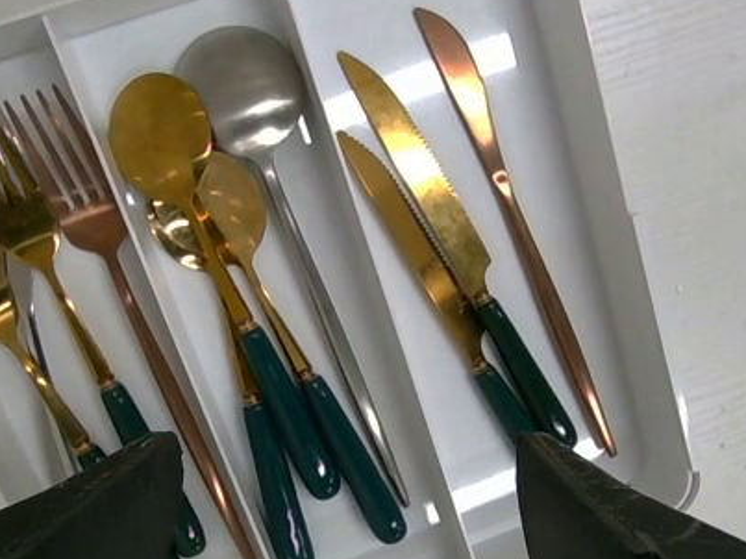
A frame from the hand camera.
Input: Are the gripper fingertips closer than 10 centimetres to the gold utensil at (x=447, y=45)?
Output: No
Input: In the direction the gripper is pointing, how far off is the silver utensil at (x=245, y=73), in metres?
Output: Estimated 0.175 metres.
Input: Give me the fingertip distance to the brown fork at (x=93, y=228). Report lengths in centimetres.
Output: That's about 17.5 centimetres.
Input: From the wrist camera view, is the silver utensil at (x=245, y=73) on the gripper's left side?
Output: Yes
